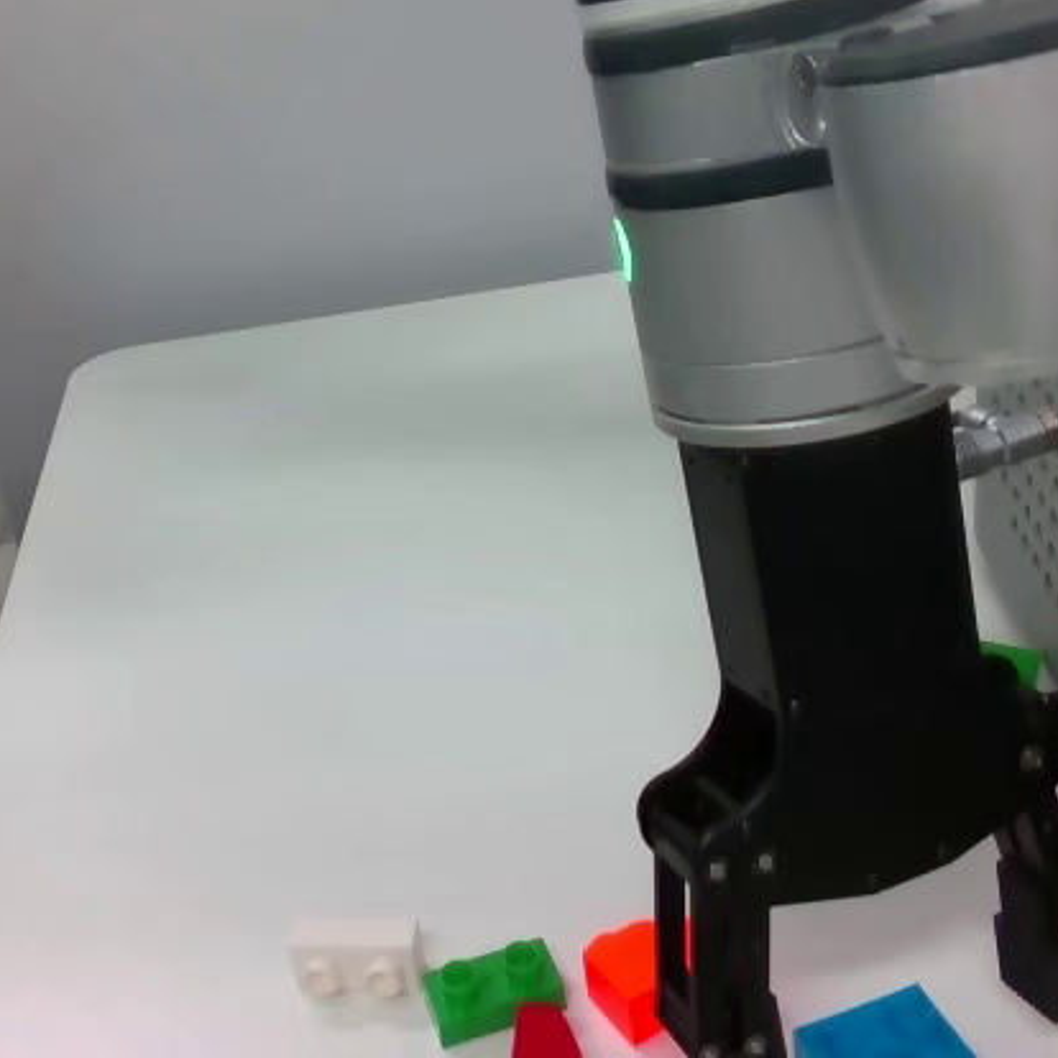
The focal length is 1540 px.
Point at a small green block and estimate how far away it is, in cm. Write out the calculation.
Location: (474, 995)
Opposite edges: (432, 1010), (557, 970)
Size in pixels = sqrt((557 - 432)**2 + (1010 - 970)**2) = 131 px
Physical size ~ 3.0 cm
Depth = focal length * physical size / size in pixels = 1540 * 3.0 / 131 = 35.3 cm
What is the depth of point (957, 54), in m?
0.22
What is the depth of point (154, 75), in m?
0.73
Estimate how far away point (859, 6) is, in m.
0.24
